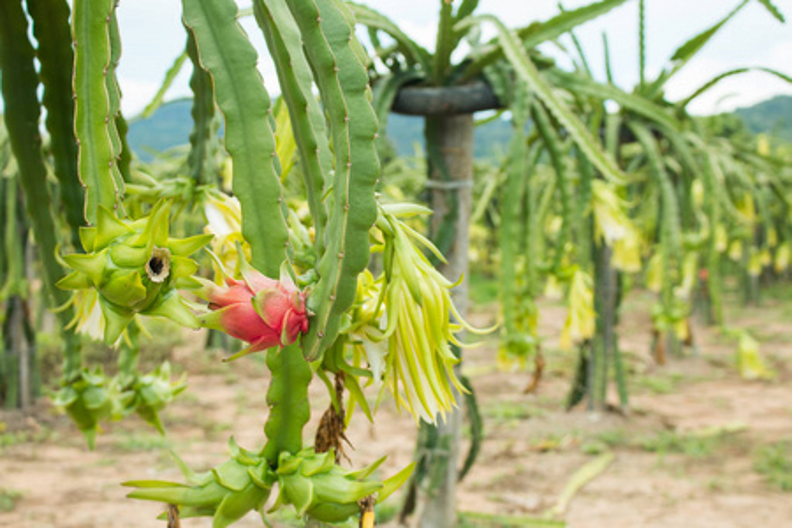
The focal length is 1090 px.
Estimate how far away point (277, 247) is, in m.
1.17
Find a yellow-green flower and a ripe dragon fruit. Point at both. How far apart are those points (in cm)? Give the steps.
Yellow-green flower: at (416, 321), depth ≈ 124.0 cm
Ripe dragon fruit: at (256, 308), depth ≈ 104.6 cm
Gap in the image plane ≈ 15.9 cm
Depth gap = 124.0 − 104.6 = 19.4 cm
Total distance = √(gap in the image plane² + depth gap²) = √(15.9² + 19.4²) = 25.1 cm
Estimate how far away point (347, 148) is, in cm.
109.5
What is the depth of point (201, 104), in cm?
172.3
